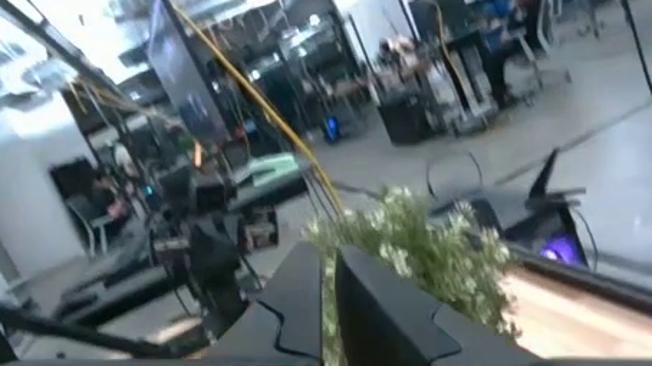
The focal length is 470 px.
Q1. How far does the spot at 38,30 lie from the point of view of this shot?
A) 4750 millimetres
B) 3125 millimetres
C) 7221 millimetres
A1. B

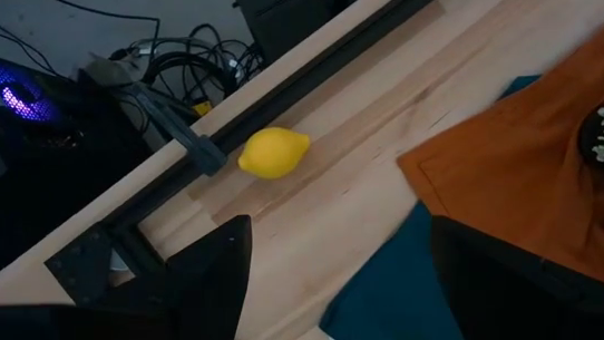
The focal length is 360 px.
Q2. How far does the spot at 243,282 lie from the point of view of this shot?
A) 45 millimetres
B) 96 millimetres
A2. B

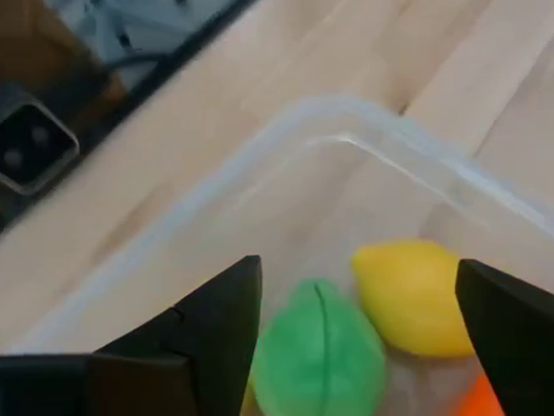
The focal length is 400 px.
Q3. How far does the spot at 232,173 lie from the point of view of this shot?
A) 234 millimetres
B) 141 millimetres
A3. A

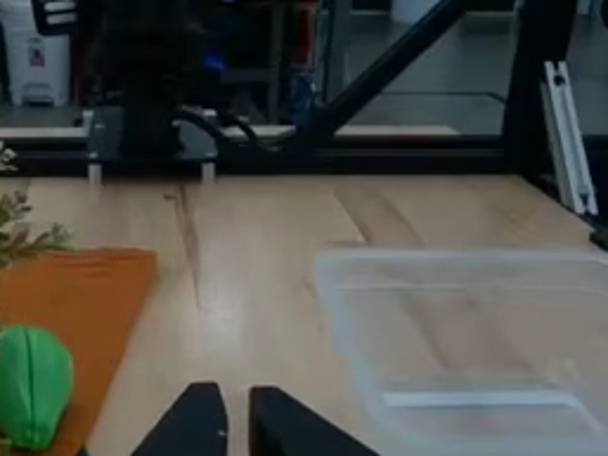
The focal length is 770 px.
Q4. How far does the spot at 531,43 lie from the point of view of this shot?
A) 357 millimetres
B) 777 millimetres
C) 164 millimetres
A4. B

